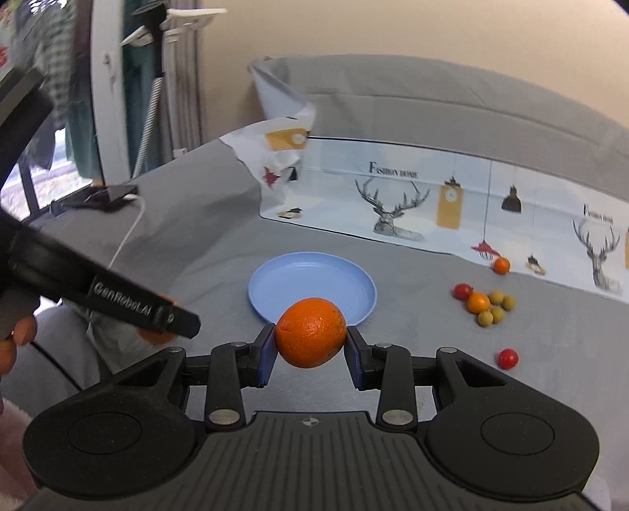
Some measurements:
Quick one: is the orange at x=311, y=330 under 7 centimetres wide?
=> Yes.
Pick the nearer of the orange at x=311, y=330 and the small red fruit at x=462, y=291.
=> The orange.
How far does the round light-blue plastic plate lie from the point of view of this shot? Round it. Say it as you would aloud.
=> Forty-nine centimetres.
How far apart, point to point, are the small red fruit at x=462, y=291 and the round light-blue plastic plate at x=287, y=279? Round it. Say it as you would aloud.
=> Thirty centimetres.
